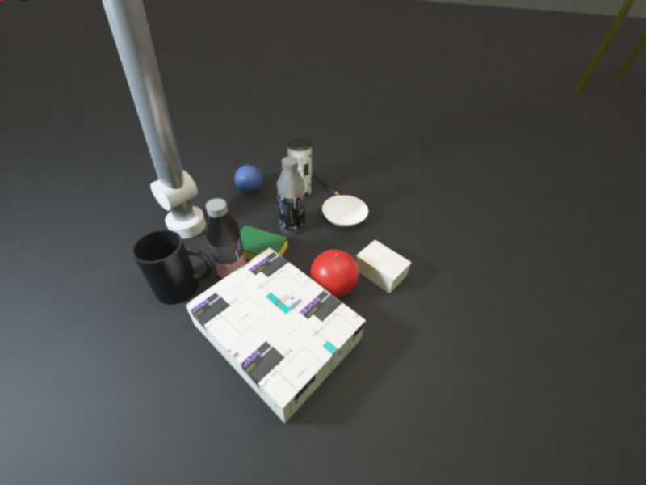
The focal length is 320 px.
Which is the closer of the two, the box at column 277, row 329 or the block at column 382, row 266?
=> box
How far does the bottle at column 224, row 239 lie from the point of view of this shot, in cm?
=> 51.4
From this vantage point, how far off is the spot at pixel column 233, row 294, in cm?
=> 51.0
Let me check the distance from the spot at pixel column 78, row 159 to the bottle at column 224, row 239. Measure in cm.
=> 65.9
Say how far the block at column 382, row 266 is from the box at column 277, row 329. Measure in cm.
=> 22.7
Nearer to camera: the spot at pixel column 212, row 220, or the spot at pixel column 204, row 284?
=> spot at pixel column 212, row 220
